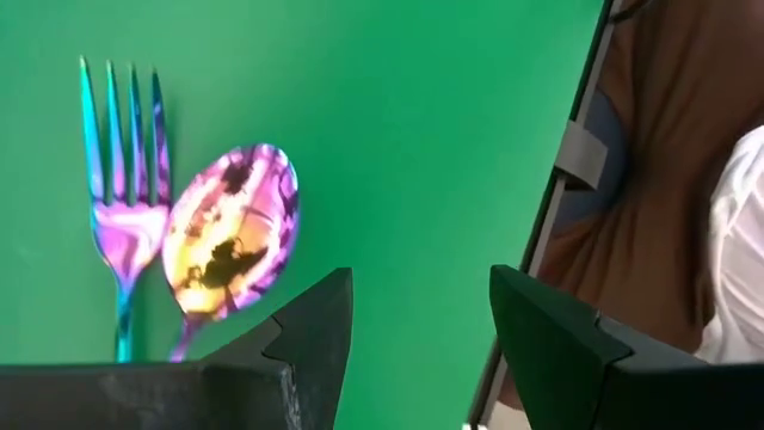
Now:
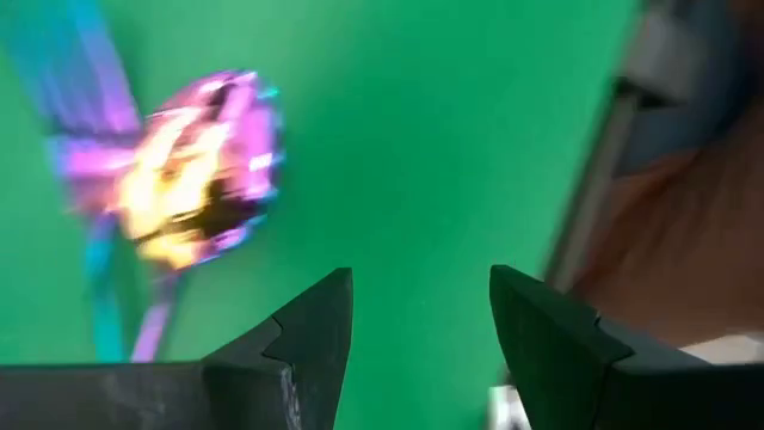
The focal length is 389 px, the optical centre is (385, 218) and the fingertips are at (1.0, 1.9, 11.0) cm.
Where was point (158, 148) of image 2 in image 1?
[185, 212]
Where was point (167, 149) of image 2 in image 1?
[193, 213]
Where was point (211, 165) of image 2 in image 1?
[231, 226]
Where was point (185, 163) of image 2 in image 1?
[207, 224]
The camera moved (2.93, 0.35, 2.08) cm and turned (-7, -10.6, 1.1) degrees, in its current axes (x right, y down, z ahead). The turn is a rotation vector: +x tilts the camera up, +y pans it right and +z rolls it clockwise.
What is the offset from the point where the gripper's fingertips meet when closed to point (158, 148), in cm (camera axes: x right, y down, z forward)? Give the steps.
Match in image 1: (185, 212)
Lens distortion: small
With the camera's turn undone = (185, 212) rotated by (7, 10.6, -1.1) degrees = (267, 169)
Parallax in x = 267 − 158 = 109 px
Pixels from centre = 267 − 385 = -118 px
Depth = (focal length × move right − pixels from centre × move ahead) ÷ parallax = (389 × 2.93 − (-118) × 2.08) ÷ 109 = (1139.77 − (-245.44)) ÷ 109 = 1385.21 ÷ 109 = 12.7 cm
Right of the camera = (x − centre x) × depth ÷ focal length = (158 − 385) × 12.7 ÷ 389 = -7.4 cm
Down from the camera = (y − centre y) × depth ÷ focal length = (148 − 218) × 12.7 ÷ 389 = -2.3 cm
From the fingertips = (right, down, depth) − fingertips = (-7.4, -2.3, 12.7) − (1.0, 1.9, 11.0) = (-8.4, -4.2, 1.7) cm
Between the fingers? no
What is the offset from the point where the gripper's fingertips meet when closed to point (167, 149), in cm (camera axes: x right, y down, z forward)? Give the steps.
Match in image 1: (193, 213)
Lens distortion: small
With the camera's turn undone = (193, 213) rotated by (7, 10.6, -1.1) degrees = (274, 170)
Parallax in x = 274 − 167 = 107 px
Pixels from centre = 274 − 385 = -111 px
Depth = (focal length × move right − pixels from centre × move ahead) ÷ parallax = (389 × 2.93 − (-111) × 2.08) ÷ 107 = (1139.77 − (-230.88)) ÷ 107 = 1370.65 ÷ 107 = 12.8 cm
Right of the camera = (x − centre x) × depth ÷ focal length = (167 − 385) × 12.8 ÷ 389 = -7.2 cm
Down from the camera = (y − centre y) × depth ÷ focal length = (149 − 218) × 12.8 ÷ 389 = -2.3 cm
From the fingertips = (right, down, depth) − fingertips = (-7.2, -2.3, 12.8) − (1.0, 1.9, 11.0) = (-8.2, -4.2, 1.8) cm
Between the fingers? no
